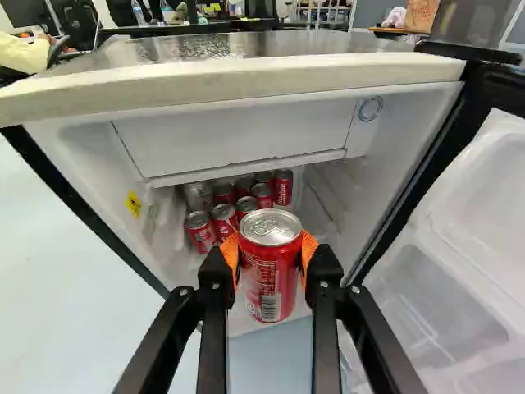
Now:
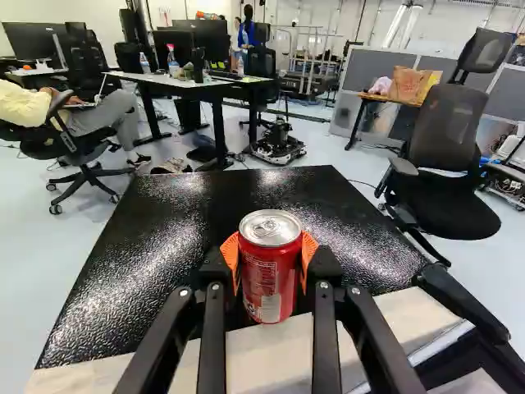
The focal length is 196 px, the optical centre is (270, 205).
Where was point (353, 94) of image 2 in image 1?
[365, 32]
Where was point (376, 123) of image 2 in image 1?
hidden
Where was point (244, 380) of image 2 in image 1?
[220, 68]
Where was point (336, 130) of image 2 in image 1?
hidden
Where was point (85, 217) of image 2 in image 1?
hidden
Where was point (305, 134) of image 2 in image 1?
hidden
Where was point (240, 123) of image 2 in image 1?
hidden
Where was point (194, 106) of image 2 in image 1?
hidden
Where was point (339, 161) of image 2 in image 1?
hidden
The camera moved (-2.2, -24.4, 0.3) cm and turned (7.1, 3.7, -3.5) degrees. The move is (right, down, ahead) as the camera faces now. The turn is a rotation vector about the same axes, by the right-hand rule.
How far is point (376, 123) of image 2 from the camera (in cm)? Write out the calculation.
Same point in image 1: hidden, so can't triangulate
Depth ≈ 297.5 cm
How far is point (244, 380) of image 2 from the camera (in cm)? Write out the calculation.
Same point in image 1: (220, 68)
Lens distortion: small
Corrected for the turn = (220, 68) rotated by (-7.1, -3.7, 3.5) degrees = (218, 97)
Parallax in y = 97 - 380 = -283 px
Pixels from centre = 97 - 205 = -108 px
Depth = (focal length · move down - pixels from centre · move ahead) / parallax = (196 · (-24.4) - (-108) · 0.3) / (-283) = (-4782.4 - (-32.4)) / (-283) = -4750 / (-283) = 16.8 cm
